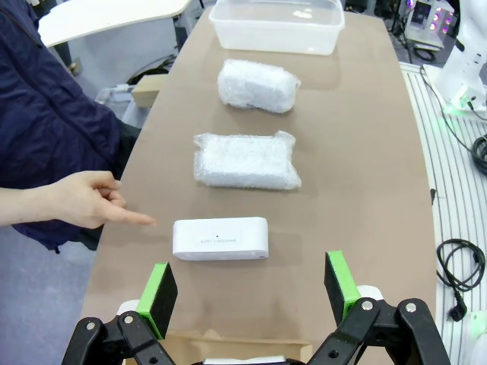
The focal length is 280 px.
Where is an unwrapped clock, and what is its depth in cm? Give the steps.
Pixel: (221, 239)
Opposite edges: (172, 241), (268, 237)
Span in pixels = √((268 − 172)² + (241 − 237)²) = 96 px
Physical span ≈ 13.4 cm
Depth = focal length × physical span ÷ span in pixels = 280 × 13.4 ÷ 96 = 39.1 cm
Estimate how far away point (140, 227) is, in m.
0.459
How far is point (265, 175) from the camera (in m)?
0.432
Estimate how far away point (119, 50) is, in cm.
230.9
